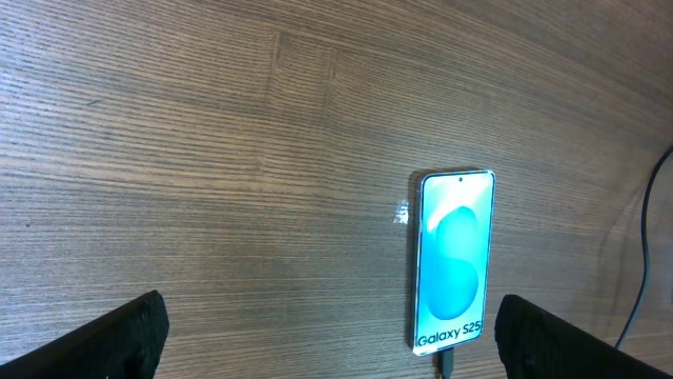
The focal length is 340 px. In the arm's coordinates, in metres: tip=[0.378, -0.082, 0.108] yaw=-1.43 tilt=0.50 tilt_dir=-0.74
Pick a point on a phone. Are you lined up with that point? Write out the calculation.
Phone: pixel (454, 205)
Where the gripper would land: (255, 218)
Gap right in the image: about 0.148 m
Gap up in the image: about 0.000 m
Image right, in the arm's axes = (cos(yaw), sin(yaw)) = (cos(-1.43), sin(-1.43)) = (0.140, -0.990)
Image up, in the arm's axes = (-sin(yaw), cos(yaw)) = (0.990, 0.140)
Move = gap right * image right + gap up * image up = 0.148 * (0.140, -0.990) + 0.000 * (0.990, 0.140) = (0.021, -0.147) m
New position = tip + move = (0.378, -0.082) + (0.021, -0.147) = (0.399, -0.229) m
Length of the move = sqrt(0.021^2 + (-0.147)^2) = 0.148 m
Lined up (within 0.02 m)? 0.148 >= 0.02, so no
